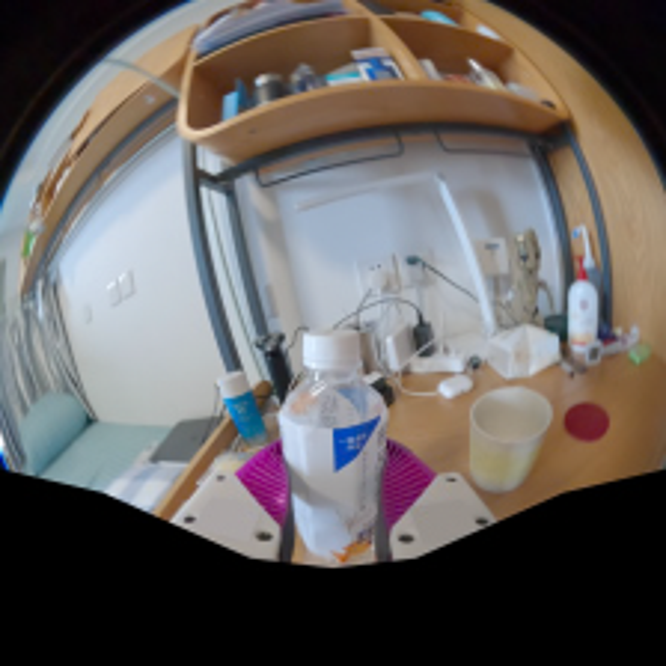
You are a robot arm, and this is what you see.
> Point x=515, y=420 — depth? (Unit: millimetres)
224 mm
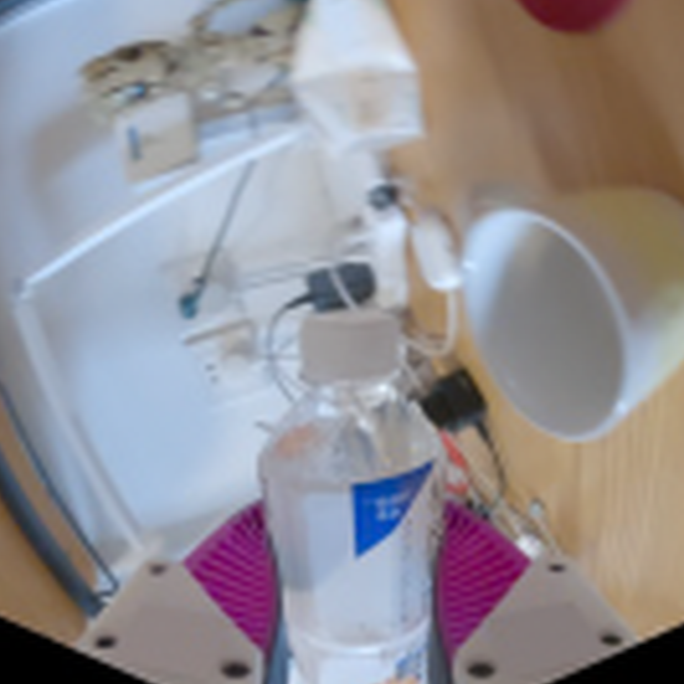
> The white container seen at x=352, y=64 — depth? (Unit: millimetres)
290 mm
